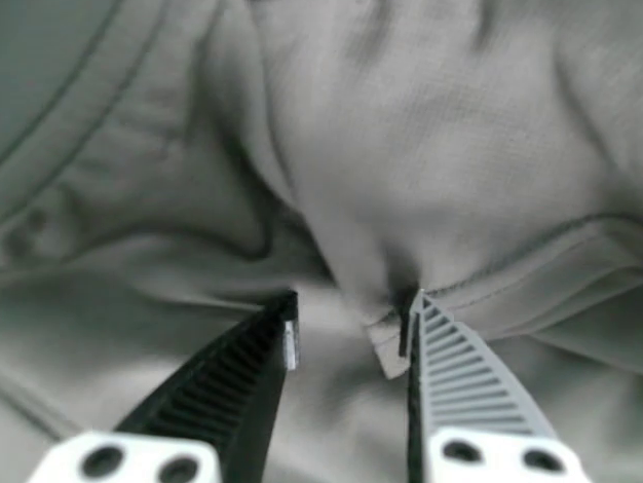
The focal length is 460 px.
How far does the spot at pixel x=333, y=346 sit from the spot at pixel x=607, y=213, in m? 0.085 meters.
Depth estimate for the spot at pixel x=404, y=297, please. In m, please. 0.135 meters.
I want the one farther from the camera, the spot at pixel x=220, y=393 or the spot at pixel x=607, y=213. The spot at pixel x=607, y=213.
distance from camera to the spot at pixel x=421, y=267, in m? 0.130 meters.
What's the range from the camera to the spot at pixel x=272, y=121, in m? 0.114 meters.
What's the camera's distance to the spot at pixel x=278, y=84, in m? 0.111 meters.
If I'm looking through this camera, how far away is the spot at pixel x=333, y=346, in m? 0.138 meters.
